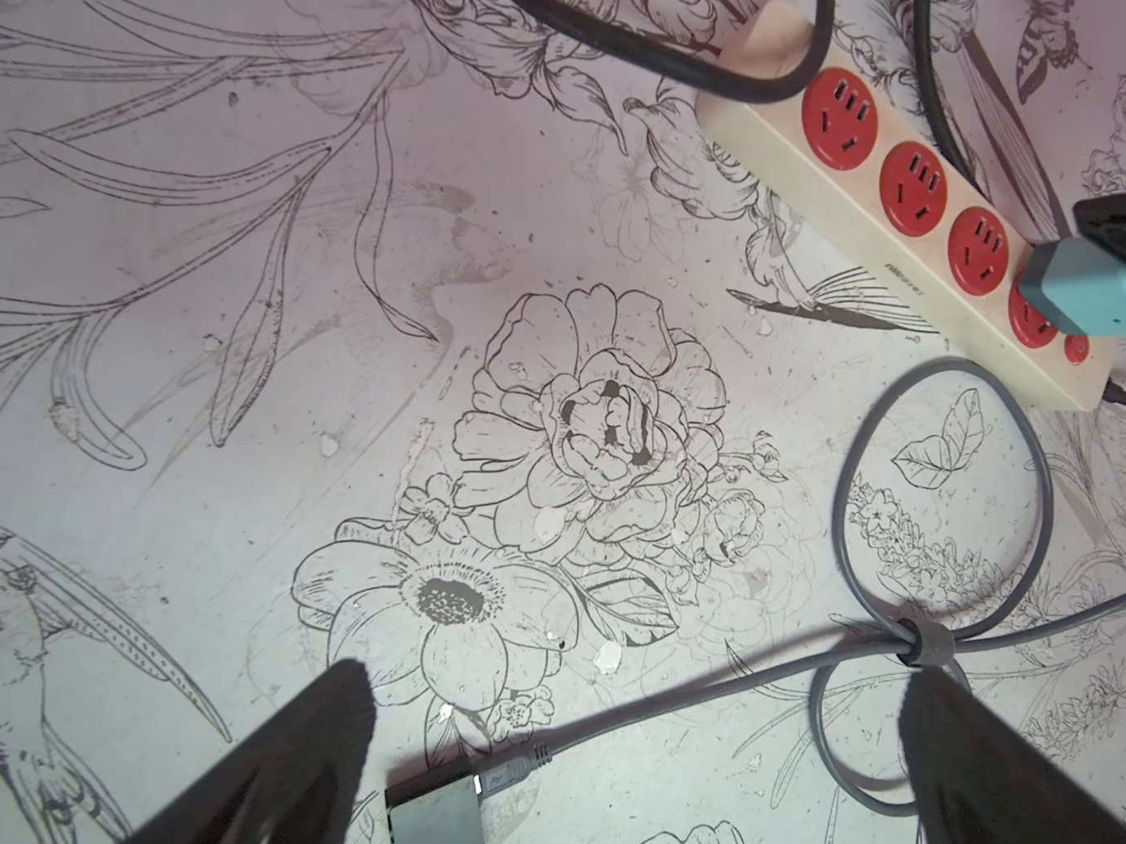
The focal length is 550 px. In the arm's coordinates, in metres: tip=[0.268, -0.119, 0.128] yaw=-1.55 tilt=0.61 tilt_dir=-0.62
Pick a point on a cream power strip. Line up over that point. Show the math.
Cream power strip: at (834, 148)
Going straight down, the gripper lands at: (517, 531)
Offset right in the picture ~ 0.118 m
Offset up in the picture ~ 0.138 m
Picture right, in the arm's axes = (cos(yaw), sin(yaw)) = (cos(-1.55), sin(-1.55)) = (0.021, -1.000)
Picture up, in the arm's axes = (-sin(yaw), cos(yaw)) = (1.000, 0.021)
Move = offset right * picture right + offset up * picture up = 0.118 * (0.021, -1.000) + 0.138 * (1.000, 0.021) = (0.140, -0.115) m
New position = tip + move = (0.268, -0.119) + (0.140, -0.115) = (0.408, -0.234) m
Distance to move = sqrt(0.140**2 + (-0.115)**2) = 0.181 m
Already lined up (within 0.02 m)? 0.181 >= 0.02, so no
